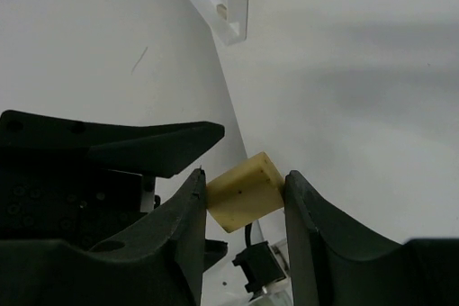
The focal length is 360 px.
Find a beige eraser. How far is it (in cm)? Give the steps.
Pixel: (245, 194)
Endpoints: (232, 169), (259, 218)
Size in the image = sqrt((259 - 232)**2 + (218 - 169)**2) = 56 px
True size ~ 2.4 cm
Depth = focal length * true size / size in the image = 360 * 2.4 / 56 = 15.4 cm
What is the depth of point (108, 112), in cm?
81.7
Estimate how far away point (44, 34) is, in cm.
73.2
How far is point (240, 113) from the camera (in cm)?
81.6
